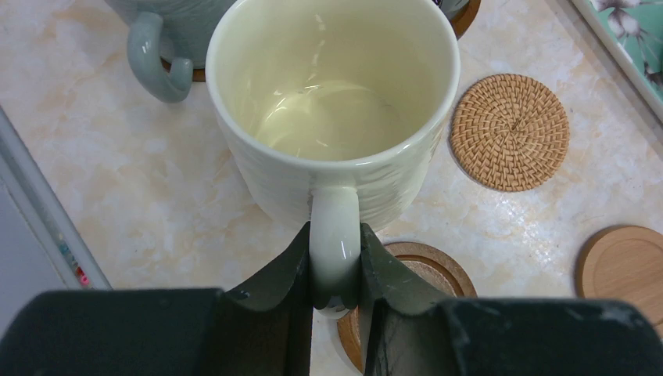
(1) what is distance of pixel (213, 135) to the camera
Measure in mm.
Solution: 276 mm
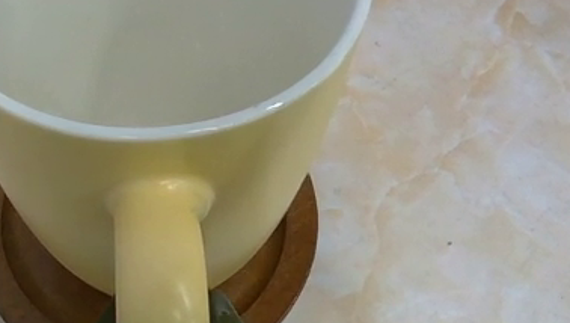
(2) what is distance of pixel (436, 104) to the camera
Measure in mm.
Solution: 255 mm
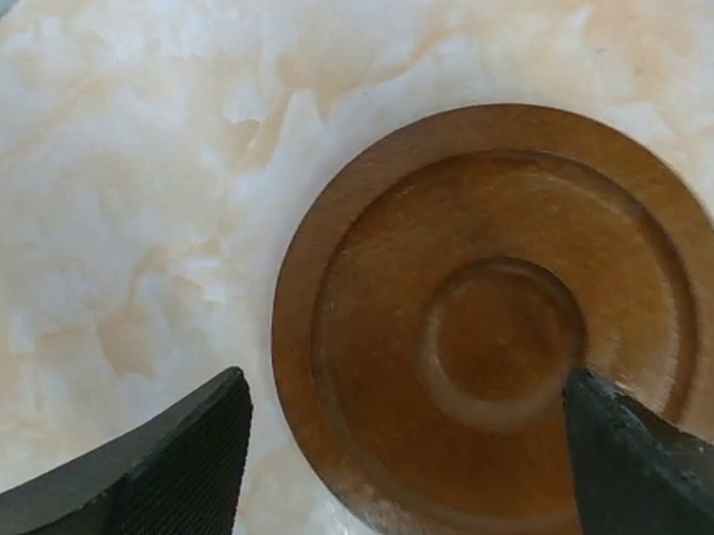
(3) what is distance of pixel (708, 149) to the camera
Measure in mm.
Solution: 163 mm
